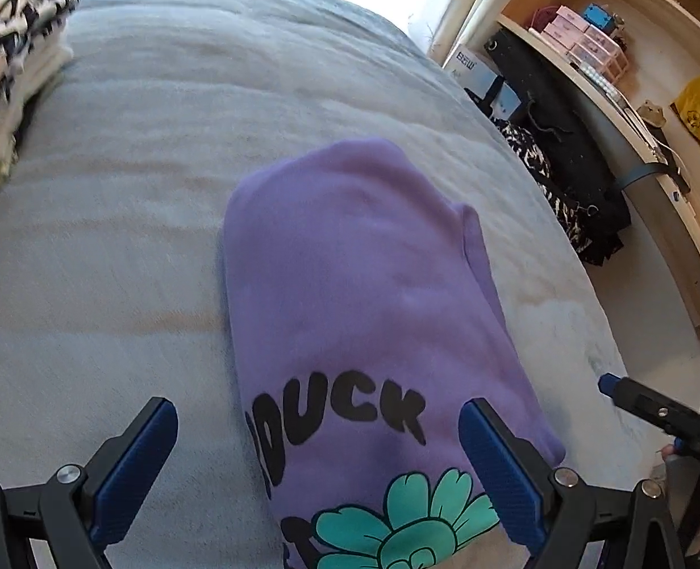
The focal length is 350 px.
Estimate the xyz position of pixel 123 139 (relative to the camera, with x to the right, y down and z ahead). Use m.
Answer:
(-0.203, -0.138, 0.252)

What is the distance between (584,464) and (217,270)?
1.493ft

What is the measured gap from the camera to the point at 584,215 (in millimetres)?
832

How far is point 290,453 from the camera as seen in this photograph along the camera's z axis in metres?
0.154

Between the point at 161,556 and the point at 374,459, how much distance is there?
0.423 ft

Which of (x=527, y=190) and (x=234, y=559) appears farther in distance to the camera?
(x=527, y=190)

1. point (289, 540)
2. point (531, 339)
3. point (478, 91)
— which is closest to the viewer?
point (289, 540)

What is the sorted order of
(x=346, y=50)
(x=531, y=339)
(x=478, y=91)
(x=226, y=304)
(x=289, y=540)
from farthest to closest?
1. (x=478, y=91)
2. (x=346, y=50)
3. (x=531, y=339)
4. (x=226, y=304)
5. (x=289, y=540)

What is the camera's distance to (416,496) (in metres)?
0.138

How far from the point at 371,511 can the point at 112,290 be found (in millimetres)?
207

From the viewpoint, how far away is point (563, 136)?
0.820m

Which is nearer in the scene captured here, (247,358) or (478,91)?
(247,358)

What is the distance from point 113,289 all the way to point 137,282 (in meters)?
0.018

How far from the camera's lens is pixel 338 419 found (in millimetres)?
153

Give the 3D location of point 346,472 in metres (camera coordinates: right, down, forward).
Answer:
(0.000, 0.086, 0.144)

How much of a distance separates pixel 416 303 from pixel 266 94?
362 mm

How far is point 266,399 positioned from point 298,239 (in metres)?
0.089

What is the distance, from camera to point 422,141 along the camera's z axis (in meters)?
0.504

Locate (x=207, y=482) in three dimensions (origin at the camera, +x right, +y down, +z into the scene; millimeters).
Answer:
(-79, 112, 164)

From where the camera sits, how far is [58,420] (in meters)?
0.138

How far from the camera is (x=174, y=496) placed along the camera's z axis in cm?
15.0

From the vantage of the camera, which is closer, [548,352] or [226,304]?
[226,304]

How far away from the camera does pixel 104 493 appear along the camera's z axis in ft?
0.175
